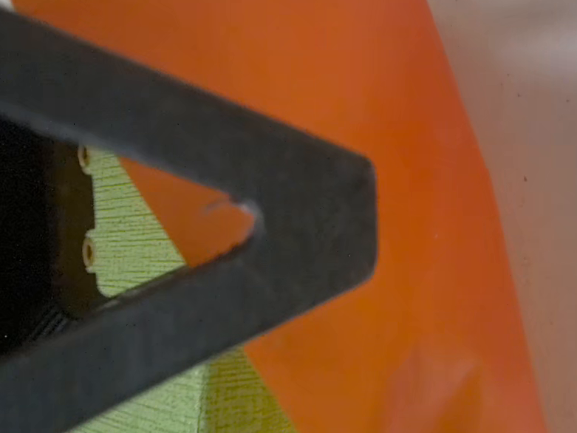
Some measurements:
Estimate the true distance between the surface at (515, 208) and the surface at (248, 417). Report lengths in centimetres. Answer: roughly 13 centimetres
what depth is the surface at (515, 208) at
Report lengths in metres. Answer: roughly 0.18 metres
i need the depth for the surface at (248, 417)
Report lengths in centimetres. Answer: roughly 19 centimetres
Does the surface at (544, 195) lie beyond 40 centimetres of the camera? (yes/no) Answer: no
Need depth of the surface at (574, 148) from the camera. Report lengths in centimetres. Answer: roughly 17 centimetres
